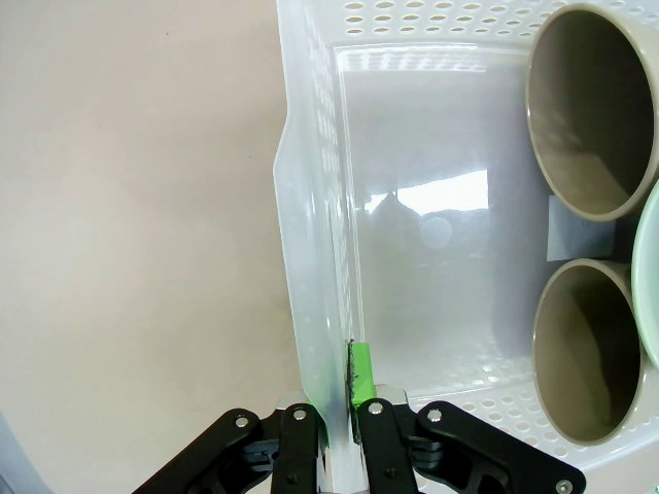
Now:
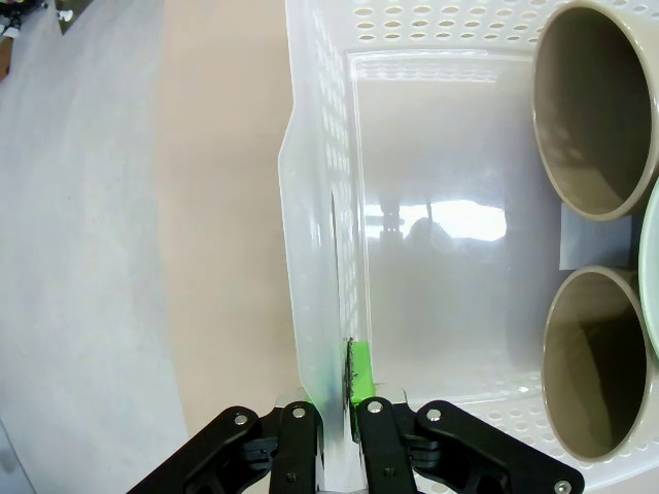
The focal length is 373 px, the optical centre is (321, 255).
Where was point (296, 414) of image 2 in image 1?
on the gripper
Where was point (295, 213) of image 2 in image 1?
moved
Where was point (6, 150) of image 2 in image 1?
out of view
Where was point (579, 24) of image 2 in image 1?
on the gripper
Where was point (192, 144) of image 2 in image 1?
out of view
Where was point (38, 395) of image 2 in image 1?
out of view
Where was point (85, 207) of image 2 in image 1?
out of view
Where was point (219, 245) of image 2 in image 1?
out of view
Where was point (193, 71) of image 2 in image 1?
out of view
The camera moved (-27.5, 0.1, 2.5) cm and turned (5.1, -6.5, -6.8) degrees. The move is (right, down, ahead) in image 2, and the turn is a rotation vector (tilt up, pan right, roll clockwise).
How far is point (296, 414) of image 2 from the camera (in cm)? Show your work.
Match in image 1: it moves with the camera, so can't triangulate
Estimated depth ≈ 11.0 cm
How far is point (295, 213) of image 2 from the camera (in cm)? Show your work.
Match in image 1: it moved, so can't triangulate
Estimated depth ≈ 10.5 cm
